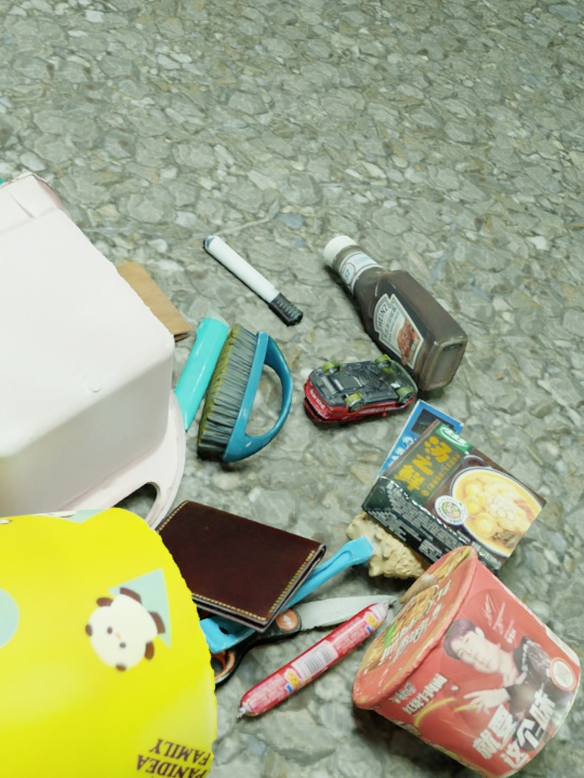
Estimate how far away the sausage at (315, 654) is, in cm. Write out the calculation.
Edge pixels: (240, 714), (389, 608)
Actual size across the view ≈ 13.3 cm
Size in the image = √((389 - 240)² + (714 - 608)²) = 183 px
Focal length ≈ 990 px
Depth = focal length × actual size / size in the image = 990 × 13.3 / 183 = 72.0 cm
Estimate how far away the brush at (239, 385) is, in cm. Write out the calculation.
Edge pixels: (264, 332), (227, 462)
Actual size across the view ≈ 11.7 cm
Size in the image = √((264 - 227)² + (462 - 332)²) = 135 px
Depth = focal length × actual size / size in the image = 990 × 11.7 / 135 = 85.8 cm
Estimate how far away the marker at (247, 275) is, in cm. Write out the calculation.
Edge pixels: (205, 237), (299, 322)
Actual size across the view ≈ 12.7 cm
Size in the image = √((299 - 205)² + (322 - 237)²) = 127 px
Depth = focal length × actual size / size in the image = 990 × 12.7 / 127 = 99.0 cm
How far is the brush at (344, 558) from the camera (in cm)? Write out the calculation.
Edge pixels: (216, 654), (394, 536)
Actual size across the view ≈ 16.3 cm
Size in the image = √((394 - 216)² + (654 - 536)²) = 214 px
Depth = focal length × actual size / size in the image = 990 × 16.3 / 214 = 75.4 cm
